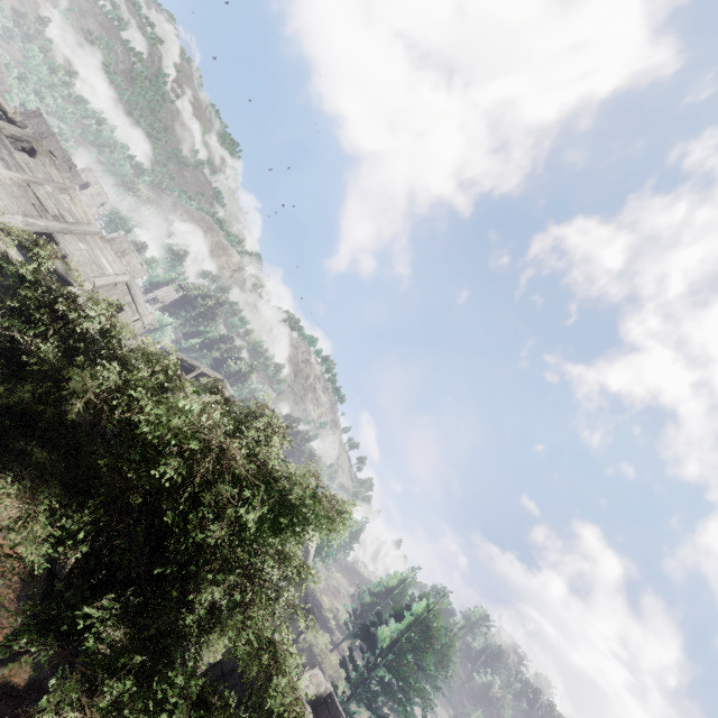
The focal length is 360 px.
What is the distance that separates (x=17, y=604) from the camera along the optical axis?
10.6 m

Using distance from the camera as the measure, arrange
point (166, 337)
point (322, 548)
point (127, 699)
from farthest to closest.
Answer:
point (166, 337), point (322, 548), point (127, 699)

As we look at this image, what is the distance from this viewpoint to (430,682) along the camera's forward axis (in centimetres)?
2777

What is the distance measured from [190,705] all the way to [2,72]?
323 feet

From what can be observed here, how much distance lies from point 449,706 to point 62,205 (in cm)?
9870

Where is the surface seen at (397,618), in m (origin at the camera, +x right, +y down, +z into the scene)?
(2.62, 17.61, 24.34)

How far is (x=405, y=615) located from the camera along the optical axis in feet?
74.6

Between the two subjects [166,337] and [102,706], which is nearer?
[102,706]

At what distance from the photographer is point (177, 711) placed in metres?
4.93

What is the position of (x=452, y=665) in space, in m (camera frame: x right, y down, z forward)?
(11.81, 38.67, 45.25)

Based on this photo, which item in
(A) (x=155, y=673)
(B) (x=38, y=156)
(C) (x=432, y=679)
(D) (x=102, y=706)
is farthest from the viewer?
(C) (x=432, y=679)

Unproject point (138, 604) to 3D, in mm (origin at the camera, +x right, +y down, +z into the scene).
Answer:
(-4277, 4756, 6965)

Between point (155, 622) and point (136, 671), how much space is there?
95 cm

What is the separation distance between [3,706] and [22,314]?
8.84 m

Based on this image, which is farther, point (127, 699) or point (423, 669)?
point (423, 669)

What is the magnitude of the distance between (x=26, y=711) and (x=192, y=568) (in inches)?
294

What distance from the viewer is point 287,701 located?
505 centimetres

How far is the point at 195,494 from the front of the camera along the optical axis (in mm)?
5895

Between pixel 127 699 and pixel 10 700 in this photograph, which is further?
pixel 10 700

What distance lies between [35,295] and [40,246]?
110 cm

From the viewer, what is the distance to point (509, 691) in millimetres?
71000

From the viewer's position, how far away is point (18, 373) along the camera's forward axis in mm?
7633

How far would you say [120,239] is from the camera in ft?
144
